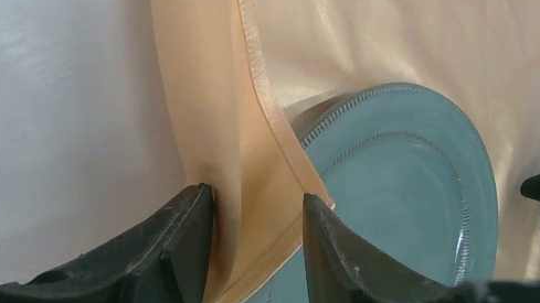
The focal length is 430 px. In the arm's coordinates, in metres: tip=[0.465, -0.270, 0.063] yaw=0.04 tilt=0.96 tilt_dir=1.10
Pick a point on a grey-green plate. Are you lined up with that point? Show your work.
Grey-green plate: at (400, 158)
Spot straight below the gripper: (239, 192)
Offset right in the image ≈ 0.122 m
Offset up in the image ≈ 0.003 m
Image right, in the arm's axes = (cos(yaw), sin(yaw)) = (cos(0.04), sin(0.04)) = (0.999, 0.040)
Image up, in the arm's axes = (-sin(yaw), cos(yaw)) = (-0.040, 0.999)
Move = offset right * image right + offset up * image up = 0.122 * (0.999, 0.040) + 0.003 * (-0.040, 0.999) = (0.122, 0.008) m
New position = tip + move = (0.465, -0.270) + (0.122, 0.008) = (0.587, -0.262) m
Distance to move = sqrt(0.122^2 + 0.008^2) = 0.122 m
Lined up (within 0.02 m)? 0.122 >= 0.02, so no
